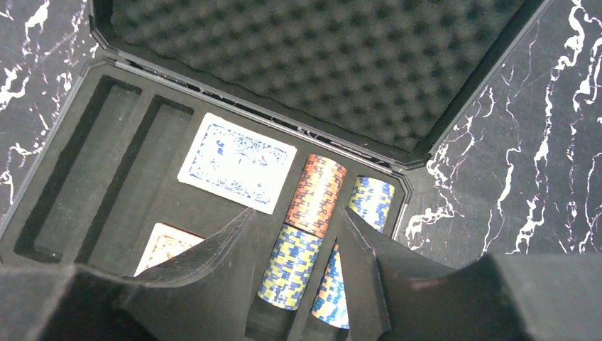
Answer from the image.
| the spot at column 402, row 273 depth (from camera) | 0.065 metres |
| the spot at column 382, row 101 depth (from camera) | 0.282 metres |
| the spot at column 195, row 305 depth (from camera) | 0.062 metres |
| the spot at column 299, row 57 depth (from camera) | 0.275 metres |
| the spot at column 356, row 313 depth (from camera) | 0.102 metres |
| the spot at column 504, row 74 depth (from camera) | 0.386 metres |
